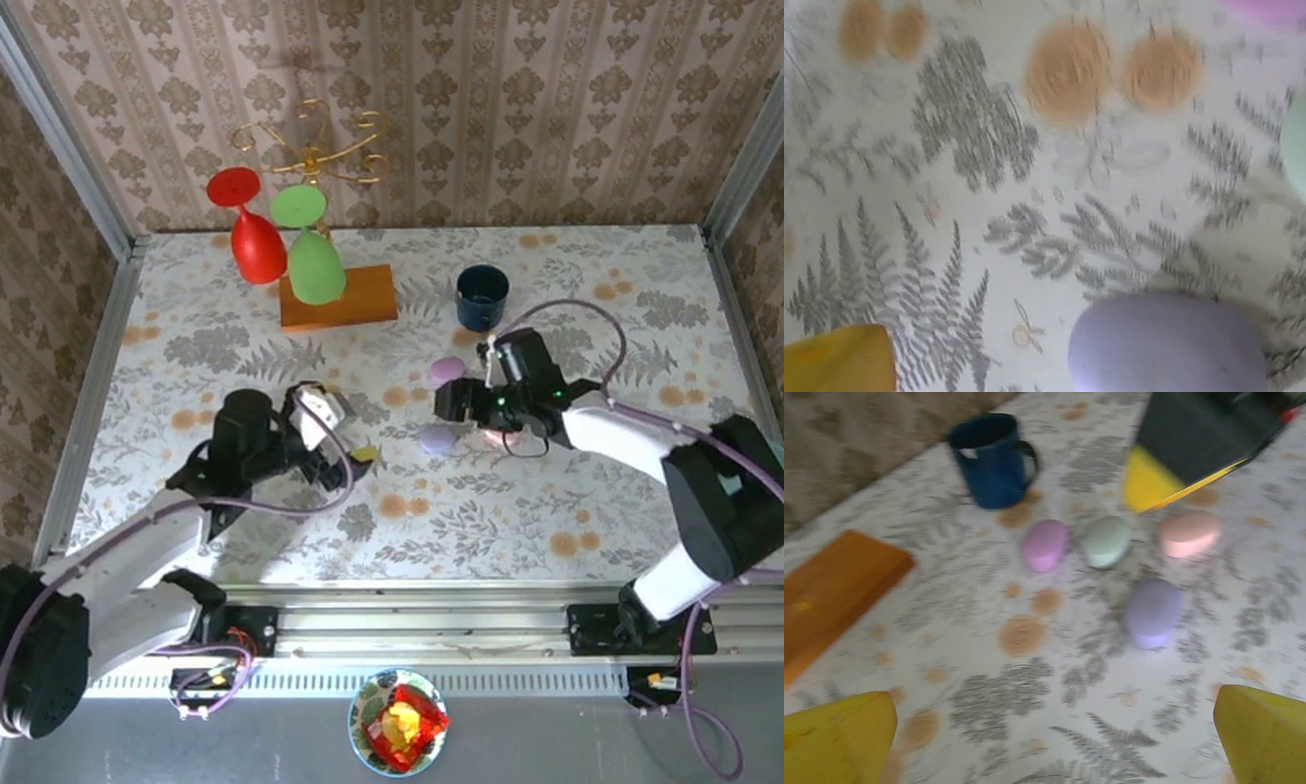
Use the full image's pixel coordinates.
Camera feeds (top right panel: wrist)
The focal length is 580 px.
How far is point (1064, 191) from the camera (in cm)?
22.1
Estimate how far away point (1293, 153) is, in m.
0.150
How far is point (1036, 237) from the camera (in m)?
0.226
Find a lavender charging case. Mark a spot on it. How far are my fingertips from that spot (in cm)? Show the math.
Where the fingertips would meet: pixel (1111, 351), depth ~ 9.3 cm
Lavender charging case: pixel (1170, 369), depth ~ 16.0 cm
Forward = object depth - fingertip depth = 16.0 - 9.3 = 6.7 cm
Right of the fingertips ~ 1.7 cm
Down from the fingertips ~ 3.0 cm
Distance = sqrt(forward**2 + right**2 + down**2) = sqrt(6.7**2 + 1.7**2 + 3.0**2) = 7.5 cm
